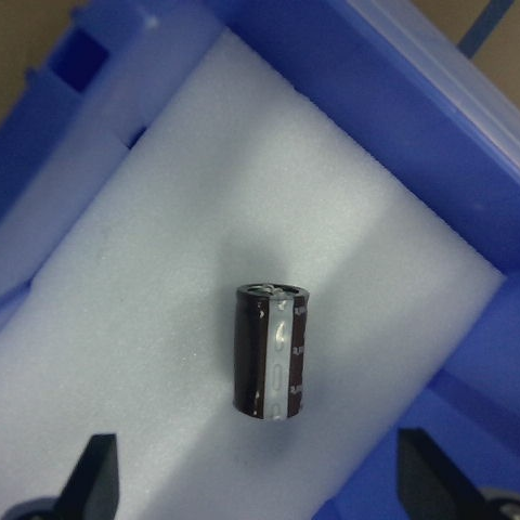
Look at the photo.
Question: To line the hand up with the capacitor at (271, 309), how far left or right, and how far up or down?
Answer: Right: 0.4 in, then up: 1.3 in

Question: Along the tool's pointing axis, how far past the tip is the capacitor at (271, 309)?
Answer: 2.2 in

